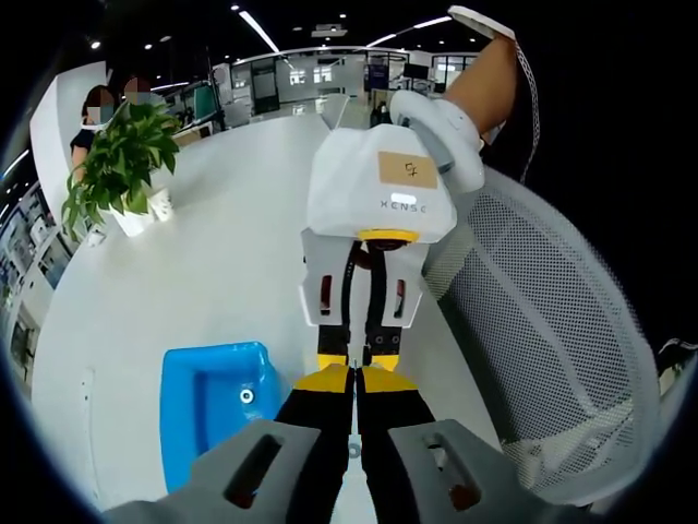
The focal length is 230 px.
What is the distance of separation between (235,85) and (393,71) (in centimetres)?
374.6

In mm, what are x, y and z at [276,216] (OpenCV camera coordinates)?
(-145, -86, 409)

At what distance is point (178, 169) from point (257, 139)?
0.395 meters

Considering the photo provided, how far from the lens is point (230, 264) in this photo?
32.2 centimetres

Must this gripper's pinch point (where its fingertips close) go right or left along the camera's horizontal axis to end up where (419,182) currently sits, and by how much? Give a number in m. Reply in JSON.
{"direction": "right", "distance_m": 0.022}

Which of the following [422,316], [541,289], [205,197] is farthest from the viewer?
[205,197]

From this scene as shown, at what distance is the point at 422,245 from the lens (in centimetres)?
14.8

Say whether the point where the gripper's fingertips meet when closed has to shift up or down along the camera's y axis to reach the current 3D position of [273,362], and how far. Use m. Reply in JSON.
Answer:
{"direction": "down", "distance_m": 0.049}

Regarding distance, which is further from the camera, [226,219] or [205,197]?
[205,197]

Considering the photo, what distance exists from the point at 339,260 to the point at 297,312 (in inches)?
5.66

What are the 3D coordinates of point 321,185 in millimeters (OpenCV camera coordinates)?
(-15, -34, 98)

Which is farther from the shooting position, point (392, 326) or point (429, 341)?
point (429, 341)

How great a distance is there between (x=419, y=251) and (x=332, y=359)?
0.311ft

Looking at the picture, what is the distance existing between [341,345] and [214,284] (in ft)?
0.805

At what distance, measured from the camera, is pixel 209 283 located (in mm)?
295

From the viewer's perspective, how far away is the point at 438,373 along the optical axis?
0.208 m

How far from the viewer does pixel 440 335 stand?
240 mm

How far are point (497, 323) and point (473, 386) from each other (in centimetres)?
8.0

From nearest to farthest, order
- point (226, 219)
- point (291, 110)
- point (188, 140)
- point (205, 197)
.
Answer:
point (226, 219) → point (205, 197) → point (188, 140) → point (291, 110)

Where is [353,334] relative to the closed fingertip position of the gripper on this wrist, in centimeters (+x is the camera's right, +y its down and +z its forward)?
(-0.3, 2.1, 13.0)

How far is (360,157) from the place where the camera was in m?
0.087

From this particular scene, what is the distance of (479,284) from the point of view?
25.8 cm

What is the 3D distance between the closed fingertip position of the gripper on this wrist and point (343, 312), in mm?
45

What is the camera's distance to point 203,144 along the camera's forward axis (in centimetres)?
101.9

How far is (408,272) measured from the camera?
15.2 centimetres

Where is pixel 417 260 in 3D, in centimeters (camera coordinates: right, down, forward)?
(4.2, -0.1, 15.1)

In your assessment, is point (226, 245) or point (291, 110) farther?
point (291, 110)
